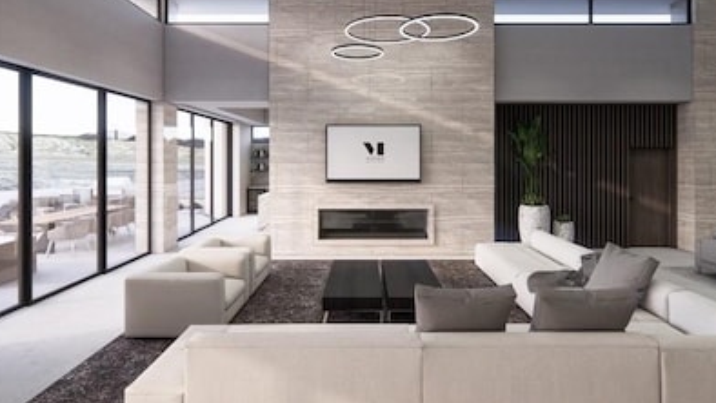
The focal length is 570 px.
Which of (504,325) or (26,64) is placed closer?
(504,325)

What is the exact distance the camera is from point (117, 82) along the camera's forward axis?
691cm

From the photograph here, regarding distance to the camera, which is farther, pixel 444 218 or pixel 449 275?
pixel 444 218

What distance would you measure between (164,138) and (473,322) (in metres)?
6.70

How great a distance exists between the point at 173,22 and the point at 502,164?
18.2 ft

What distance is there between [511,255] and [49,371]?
4.26 meters

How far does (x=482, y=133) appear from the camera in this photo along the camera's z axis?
817 cm

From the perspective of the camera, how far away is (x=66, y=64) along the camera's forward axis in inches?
227

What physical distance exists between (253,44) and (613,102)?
543 centimetres

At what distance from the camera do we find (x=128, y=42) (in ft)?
23.6

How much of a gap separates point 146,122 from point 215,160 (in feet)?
15.3

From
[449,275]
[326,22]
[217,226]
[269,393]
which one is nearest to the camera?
[269,393]

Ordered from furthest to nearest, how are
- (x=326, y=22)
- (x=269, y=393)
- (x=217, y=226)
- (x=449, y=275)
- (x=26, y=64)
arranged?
(x=217, y=226) > (x=326, y=22) > (x=449, y=275) > (x=26, y=64) > (x=269, y=393)

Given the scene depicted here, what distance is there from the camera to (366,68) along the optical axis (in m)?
8.15

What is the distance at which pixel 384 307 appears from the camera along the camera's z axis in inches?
170

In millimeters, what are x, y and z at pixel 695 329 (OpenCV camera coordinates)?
(1950, 739, 3262)

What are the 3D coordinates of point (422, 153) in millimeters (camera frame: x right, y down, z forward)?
(936, -699, 8205)

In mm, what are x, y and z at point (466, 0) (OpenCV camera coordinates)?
(1550, -2876, 8103)

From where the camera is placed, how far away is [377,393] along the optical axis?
263 centimetres

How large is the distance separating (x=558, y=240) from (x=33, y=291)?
5297mm

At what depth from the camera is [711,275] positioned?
23.0 ft

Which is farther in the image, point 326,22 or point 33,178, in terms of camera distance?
point 326,22

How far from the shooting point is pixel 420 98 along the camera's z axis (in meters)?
8.16
